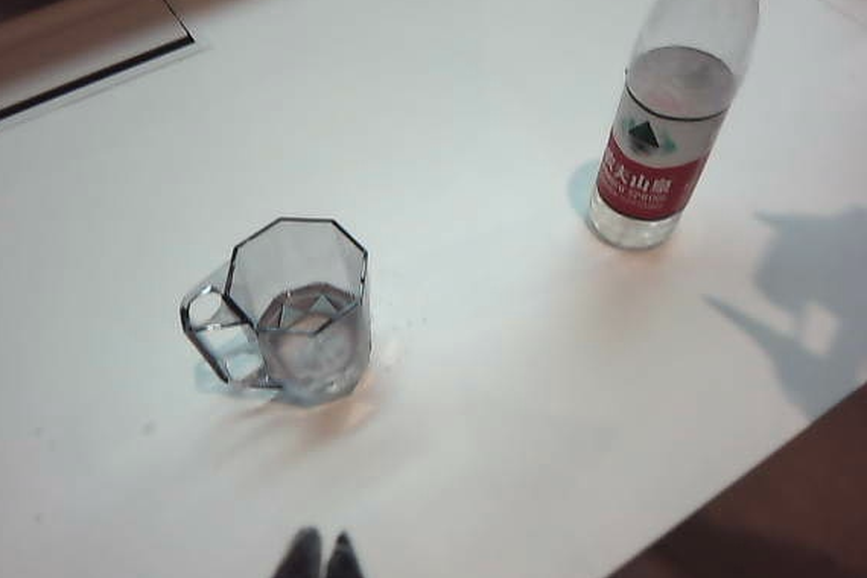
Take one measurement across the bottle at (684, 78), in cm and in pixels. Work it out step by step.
Actual span ≈ 6.2 cm
Opposite edges: (632, 57), (733, 99)
Apparent span = √((733 - 632)² + (99 - 57)²) = 109 px
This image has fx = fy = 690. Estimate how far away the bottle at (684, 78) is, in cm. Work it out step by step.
Distance = focal length · actual span / apparent span = 690 · 6.2 / 109 = 39.2 cm
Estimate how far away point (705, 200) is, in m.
0.528
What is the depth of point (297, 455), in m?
0.432
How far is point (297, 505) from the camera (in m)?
0.415
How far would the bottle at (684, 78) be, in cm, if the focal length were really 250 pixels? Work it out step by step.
Distance = focal length · actual span / apparent span = 250 · 6.2 / 109 = 14.2 cm
